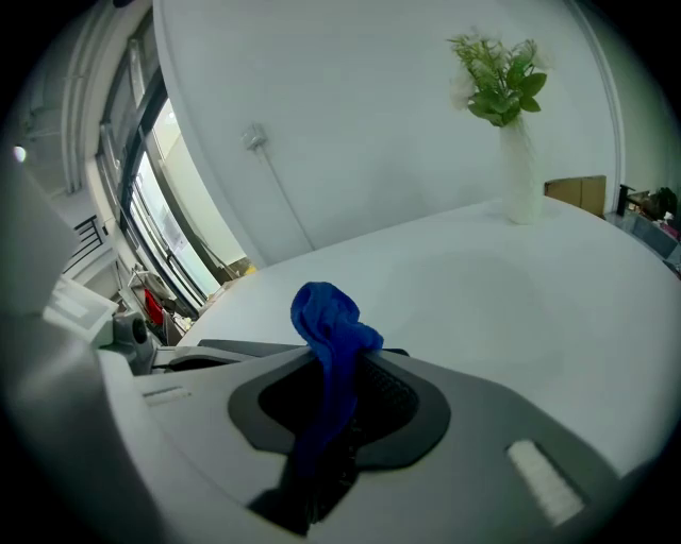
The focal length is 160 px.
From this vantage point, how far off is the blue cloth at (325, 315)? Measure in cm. 10.7
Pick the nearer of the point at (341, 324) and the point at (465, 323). point at (341, 324)
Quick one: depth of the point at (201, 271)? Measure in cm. 142.6
